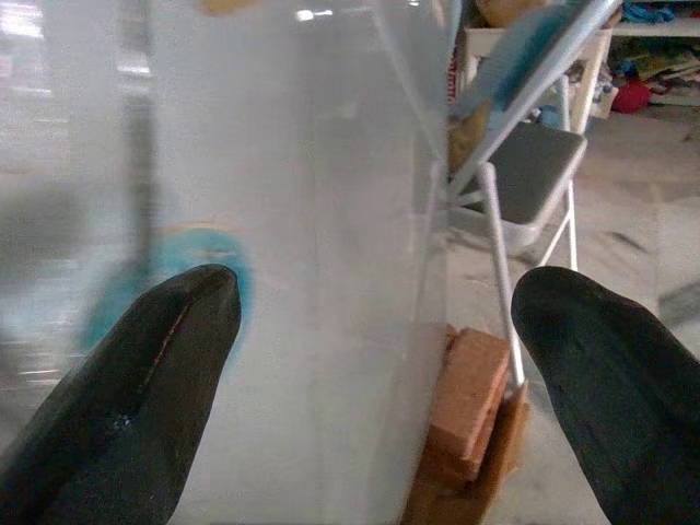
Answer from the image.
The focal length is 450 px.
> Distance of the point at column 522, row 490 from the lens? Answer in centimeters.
79.3
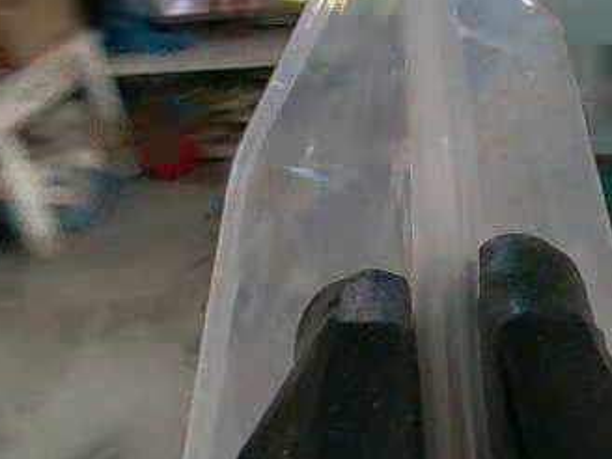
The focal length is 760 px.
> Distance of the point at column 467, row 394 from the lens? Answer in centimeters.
7.8
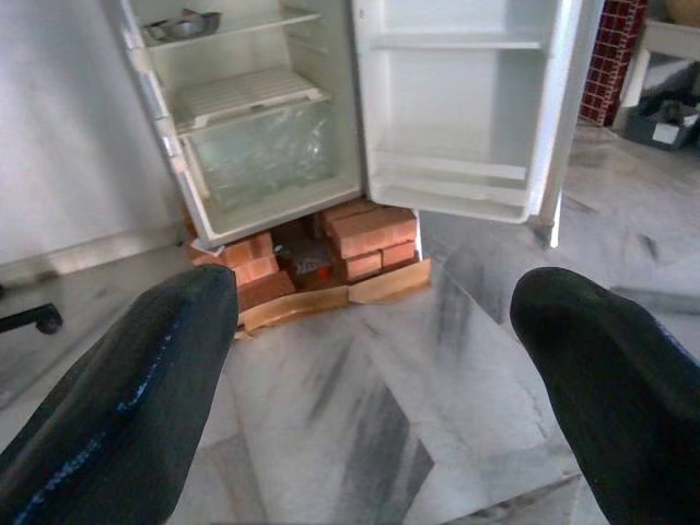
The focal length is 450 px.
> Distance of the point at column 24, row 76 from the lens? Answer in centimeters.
109.2
